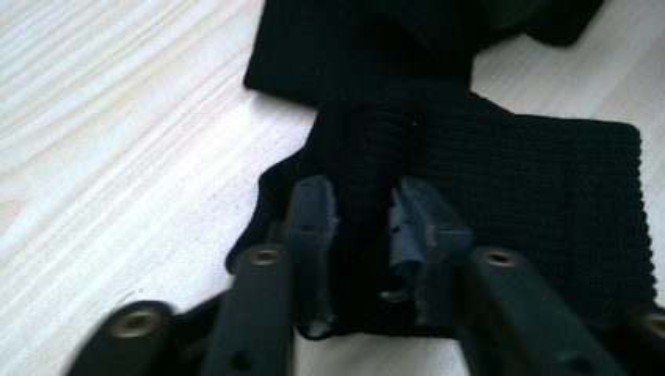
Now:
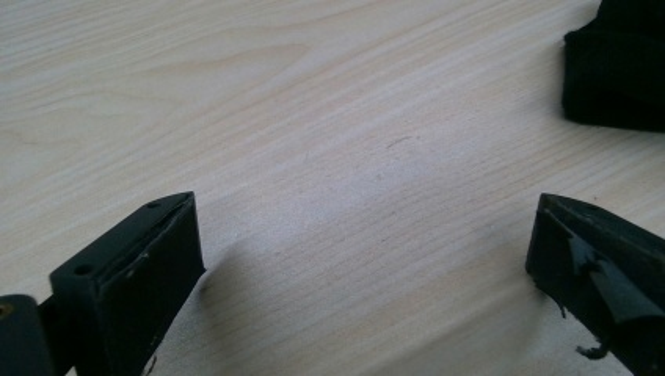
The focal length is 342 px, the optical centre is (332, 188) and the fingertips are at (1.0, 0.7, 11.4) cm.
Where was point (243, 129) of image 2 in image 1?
out of view
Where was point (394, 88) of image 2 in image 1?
[115, 234]
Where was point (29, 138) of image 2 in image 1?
out of view
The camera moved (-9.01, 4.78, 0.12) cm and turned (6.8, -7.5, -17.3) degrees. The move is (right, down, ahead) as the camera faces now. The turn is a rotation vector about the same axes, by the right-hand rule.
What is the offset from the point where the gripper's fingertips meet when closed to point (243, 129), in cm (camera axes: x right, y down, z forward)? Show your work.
In image 1: out of view, so can't triangulate
Depth ≈ 12.5 cm
Right of the camera = (x − centre x) × depth ÷ focal length = (243 − 332) × 12.5 ÷ 342 = -3.3 cm
Down from the camera = (y − centre y) × depth ÷ focal length = (129 − 188) × 12.5 ÷ 342 = -2.2 cm
Offset = (right, down, depth) − fingertips = (-3.3, -2.2, 12.5) − (1.0, 0.7, 11.4) = (-4.3, -2.9, 1.1) cm
Would closing now pinch that exact spot? no
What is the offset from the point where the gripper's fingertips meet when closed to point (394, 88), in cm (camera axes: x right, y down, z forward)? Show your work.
In image 1: (115, 234)
Lens distortion: small
Without the rotation = (115, 234) rotated by (-6.8, 7.5, 17.3) degrees = (161, 214)
Parallax in x = 161 − 394 = -233 px
Pixels from centre = 161 − 332 = -171 px
Depth = (focal length × move right − pixels from centre × move ahead) ÷ parallax = (342 × (-9.01) − (-171) × 0.12) ÷ (-233) = (-3081.42 − (-20.52)) ÷ (-233) = -3060.9 ÷ (-233) = 13.1 cm
Right of the camera = (x − centre x) × depth ÷ focal length = (394 − 332) × 13.1 ÷ 342 = 2.4 cm
Down from the camera = (y − centre y) × depth ÷ focal length = (88 − 188) × 13.1 ÷ 342 = -3.8 cm
Offset = (right, down, depth) − fingertips = (2.4, -3.8, 13.1) − (1.0, 0.7, 11.4) = (1.4, -4.5, 1.7) cm
Would closing now pinch that exact spot? no
